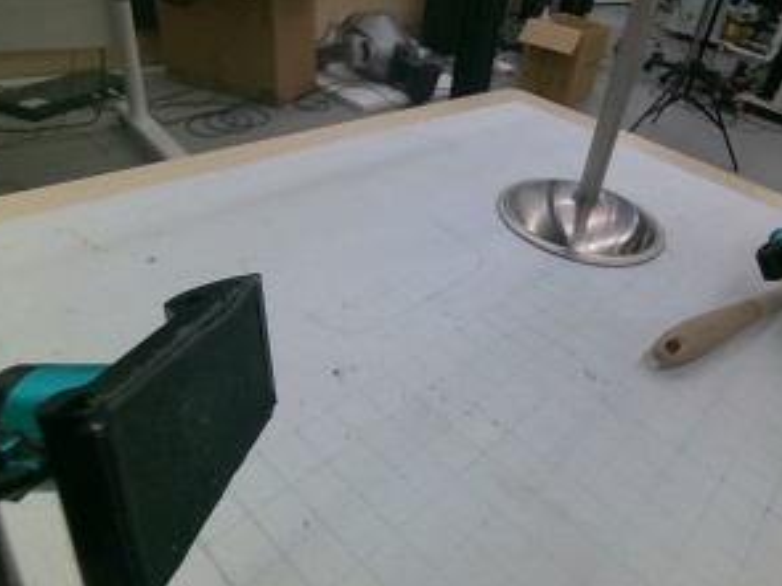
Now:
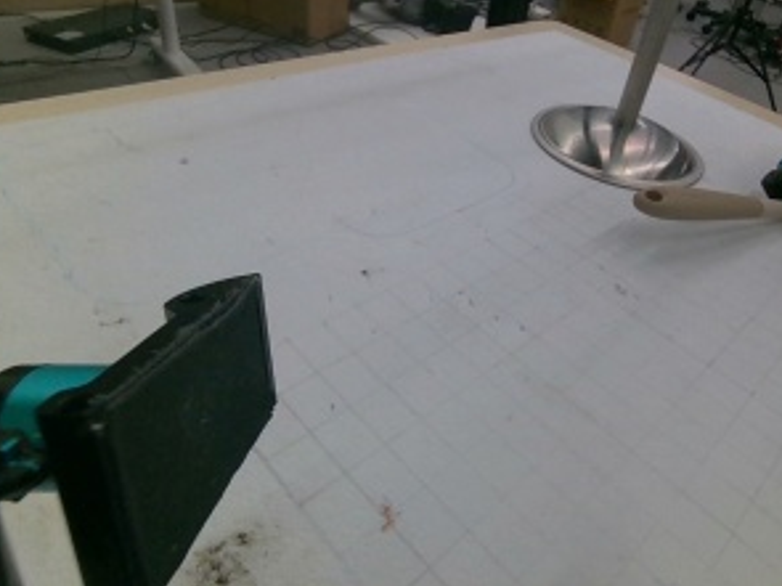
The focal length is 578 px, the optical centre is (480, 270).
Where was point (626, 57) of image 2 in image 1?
[588, 125]
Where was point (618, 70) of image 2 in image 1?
[581, 140]
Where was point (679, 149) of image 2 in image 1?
[640, 220]
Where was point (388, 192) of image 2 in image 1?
[358, 282]
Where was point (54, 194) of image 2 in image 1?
[17, 304]
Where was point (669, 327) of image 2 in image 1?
[638, 412]
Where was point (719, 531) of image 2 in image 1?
out of view
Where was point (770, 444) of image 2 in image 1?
[742, 532]
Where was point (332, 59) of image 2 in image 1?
[300, 142]
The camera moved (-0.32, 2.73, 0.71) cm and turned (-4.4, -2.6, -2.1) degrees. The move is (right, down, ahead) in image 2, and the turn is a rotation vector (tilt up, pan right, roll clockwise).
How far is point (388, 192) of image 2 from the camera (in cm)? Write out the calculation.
Same point in image 1: (358, 282)
Lens distortion: small
Corrected for the turn = (358, 282) rotated by (4.4, 2.6, 2.1) degrees = (385, 234)
Parallax in y = 234 - 192 = 42 px
Pixels from centre = 234 - 270 = -36 px
Depth = (focal length * move down - pixels from centre * move ahead) / parallax = (578 * 2.73 - (-36) * 0.71) / 42 = (1577.94 - (-25.56)) / 42 = 1603.5 / 42 = 38.2 cm
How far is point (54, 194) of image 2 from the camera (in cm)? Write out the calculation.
Same point in image 1: (17, 304)
Lens distortion: small
Corrected for the turn = (17, 304) rotated by (4.4, 2.6, 2.1) degrees = (59, 243)
Parallax in y = 243 - 194 = 49 px
Pixels from centre = 243 - 270 = -27 px
Depth = (focal length * move down - pixels from centre * move ahead) / parallax = (578 * 2.73 - (-27) * 0.71) / 49 = (1577.94 - (-19.17)) / 49 = 1597.11 / 49 = 32.6 cm
